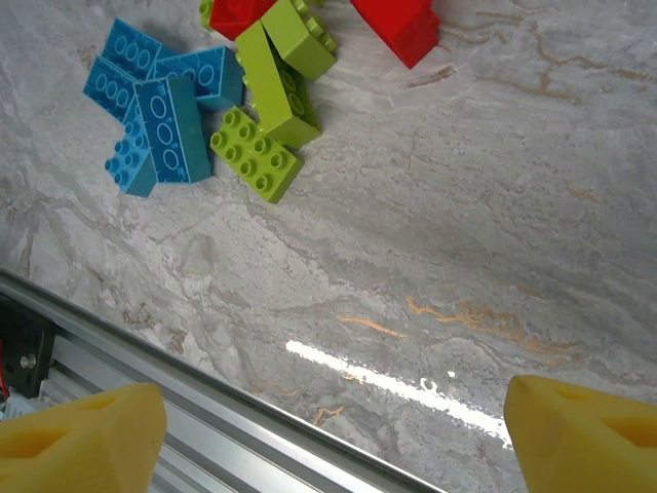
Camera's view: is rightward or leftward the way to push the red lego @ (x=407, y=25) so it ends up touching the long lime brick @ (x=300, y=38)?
leftward

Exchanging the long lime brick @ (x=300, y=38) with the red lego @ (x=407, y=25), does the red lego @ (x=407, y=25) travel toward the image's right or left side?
left

